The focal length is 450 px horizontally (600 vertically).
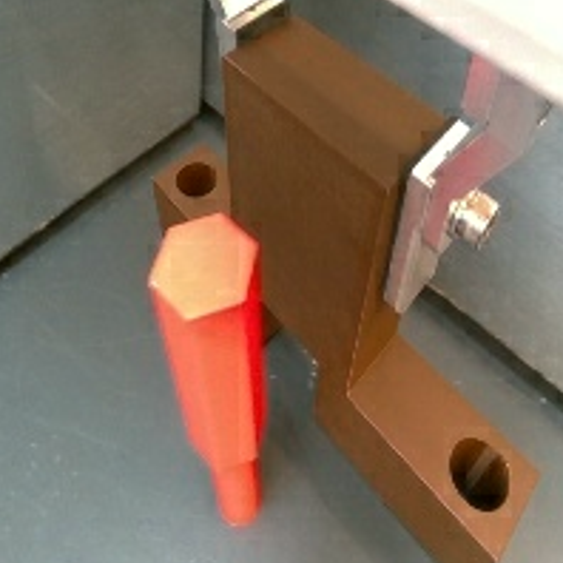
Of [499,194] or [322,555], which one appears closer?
[322,555]

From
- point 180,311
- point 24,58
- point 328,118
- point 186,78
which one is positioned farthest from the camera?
point 186,78

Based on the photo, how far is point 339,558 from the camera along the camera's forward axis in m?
0.16

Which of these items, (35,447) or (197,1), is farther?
(197,1)

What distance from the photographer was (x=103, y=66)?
0.25 m

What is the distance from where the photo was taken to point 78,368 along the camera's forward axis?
197mm

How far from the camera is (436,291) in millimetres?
209

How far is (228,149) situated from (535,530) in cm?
15.8

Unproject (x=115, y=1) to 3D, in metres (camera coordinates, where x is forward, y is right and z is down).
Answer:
(0.250, -0.092, -0.116)

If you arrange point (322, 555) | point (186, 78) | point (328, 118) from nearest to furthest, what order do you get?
point (328, 118) → point (322, 555) → point (186, 78)

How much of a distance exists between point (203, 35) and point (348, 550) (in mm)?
240

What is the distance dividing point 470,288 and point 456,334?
0.02 metres

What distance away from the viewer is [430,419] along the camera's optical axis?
16.9 centimetres

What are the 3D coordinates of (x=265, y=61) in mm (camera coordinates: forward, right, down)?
(144, -5, -53)

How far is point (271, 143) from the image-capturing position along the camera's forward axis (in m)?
0.14

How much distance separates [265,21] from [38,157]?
0.14m

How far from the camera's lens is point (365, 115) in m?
0.13

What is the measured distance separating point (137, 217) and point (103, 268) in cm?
3.0

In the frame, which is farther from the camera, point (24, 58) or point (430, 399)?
point (24, 58)

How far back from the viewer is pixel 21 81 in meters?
0.22

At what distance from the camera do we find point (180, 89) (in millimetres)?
272

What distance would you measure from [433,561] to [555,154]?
5.37 inches

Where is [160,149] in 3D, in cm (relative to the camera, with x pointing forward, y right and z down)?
(27.2, -7.2, -6.0)
